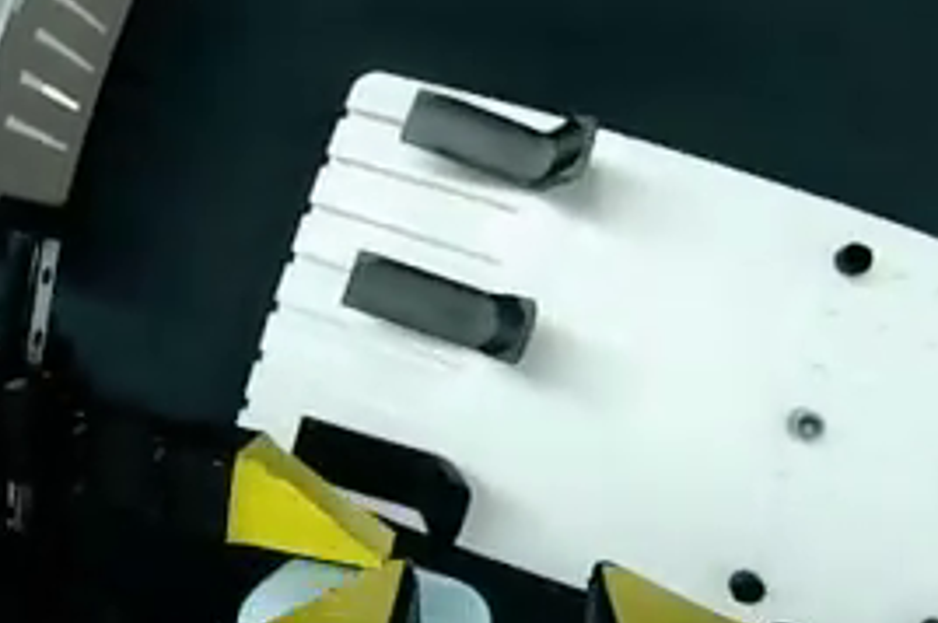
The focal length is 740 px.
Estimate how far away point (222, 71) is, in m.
0.306
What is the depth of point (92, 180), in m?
0.312
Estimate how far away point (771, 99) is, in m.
0.264
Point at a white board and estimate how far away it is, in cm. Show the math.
Position in the image: (705, 323)
Edges: (596, 563), (723, 170)
Size in the image = sqrt((723 - 596)^2 + (563 - 170)^2) = 413 px
True size: about 14.8 cm
Distance from the camera = focal length * true size / size in the image = 740 * 14.8 / 413 = 26.5 cm
